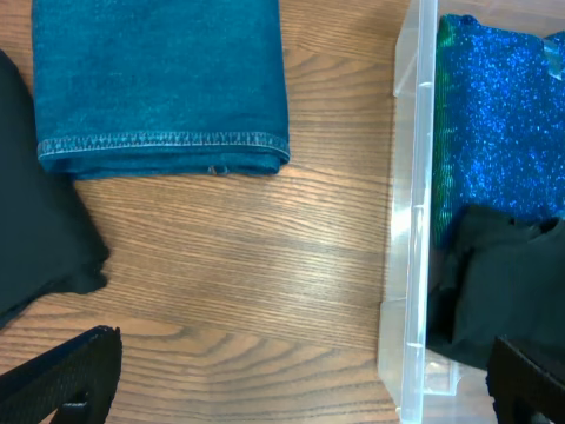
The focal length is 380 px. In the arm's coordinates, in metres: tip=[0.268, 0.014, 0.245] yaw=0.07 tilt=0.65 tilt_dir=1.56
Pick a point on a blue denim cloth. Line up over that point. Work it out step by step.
Blue denim cloth: at (161, 100)
Where the gripper would land: (282, 303)
Offset right in the picture: about -0.103 m
Offset up in the picture: about 0.163 m
Picture right, in the arm's axes = (cos(yaw), sin(yaw)) = (cos(0.07), sin(0.07)) = (0.998, 0.070)
Picture up, in the arm's axes = (-sin(yaw), cos(yaw)) = (-0.070, 0.998)
Move = offset right * picture right + offset up * picture up = -0.103 * (0.998, 0.070) + 0.163 * (-0.070, 0.998) = (-0.114, 0.155) m
Target = tip + move = (0.268, 0.014) + (-0.114, 0.155) = (0.154, 0.169) m
Length of the move = sqrt((-0.114)^2 + 0.155^2) = 0.192 m
Lined up already (within 0.02 m)? 0.192 >= 0.02, so no
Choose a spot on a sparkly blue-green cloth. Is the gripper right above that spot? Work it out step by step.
Sparkly blue-green cloth: at (543, 153)
Where the gripper would land: (282, 303)
Offset right in the picture: about 0.225 m
Offset up in the picture: about 0.133 m
Picture right, in the arm's axes = (cos(yaw), sin(yaw)) = (cos(0.07), sin(0.07)) = (0.998, 0.070)
Picture up, in the arm's axes = (-sin(yaw), cos(yaw)) = (-0.070, 0.998)
Move = offset right * picture right + offset up * picture up = 0.225 * (0.998, 0.070) + 0.133 * (-0.070, 0.998) = (0.215, 0.148) m
Target = tip + move = (0.268, 0.014) + (0.215, 0.148) = (0.483, 0.162) m
Length of the move = sqrt(0.215^2 + 0.148^2) = 0.261 m
Lined up (within 0.02 m)? 0.261 >= 0.02, so no
